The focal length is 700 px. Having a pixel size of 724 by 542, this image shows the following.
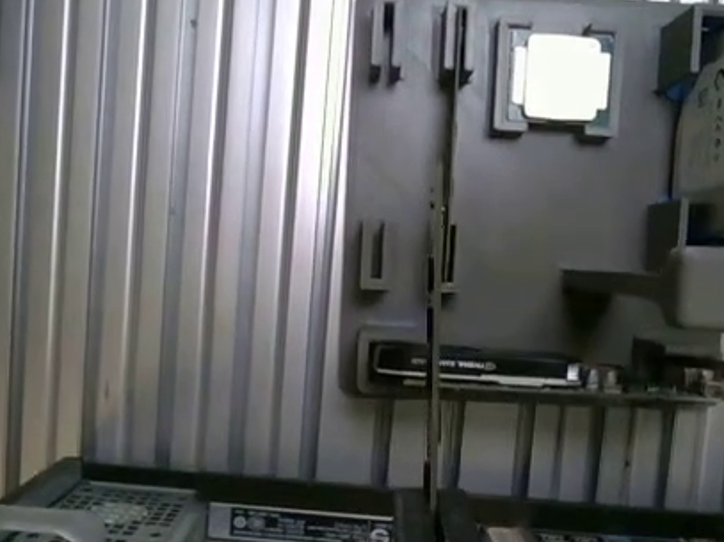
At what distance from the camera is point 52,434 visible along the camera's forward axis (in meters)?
0.369

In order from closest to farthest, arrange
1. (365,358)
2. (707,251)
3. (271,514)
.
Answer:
(707,251), (365,358), (271,514)

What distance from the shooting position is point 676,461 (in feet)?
1.238

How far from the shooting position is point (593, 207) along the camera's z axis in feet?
1.234

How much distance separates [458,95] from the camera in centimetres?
37.5

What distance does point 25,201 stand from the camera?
37.0 centimetres

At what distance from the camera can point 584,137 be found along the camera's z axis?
37.3 cm

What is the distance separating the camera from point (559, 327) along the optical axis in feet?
1.229

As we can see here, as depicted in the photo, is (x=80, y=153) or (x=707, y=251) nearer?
(x=707, y=251)

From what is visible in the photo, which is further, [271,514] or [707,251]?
[271,514]

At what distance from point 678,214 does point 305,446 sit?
0.739 feet

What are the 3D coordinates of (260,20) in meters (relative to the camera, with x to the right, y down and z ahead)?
(-0.053, -0.131, 0.377)

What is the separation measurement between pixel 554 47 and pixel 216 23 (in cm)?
17.5

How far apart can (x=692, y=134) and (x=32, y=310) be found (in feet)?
1.155

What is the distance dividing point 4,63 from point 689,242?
363 mm

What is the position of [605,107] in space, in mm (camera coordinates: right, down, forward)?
(127, -85, 366)

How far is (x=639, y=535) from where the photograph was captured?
0.363 meters
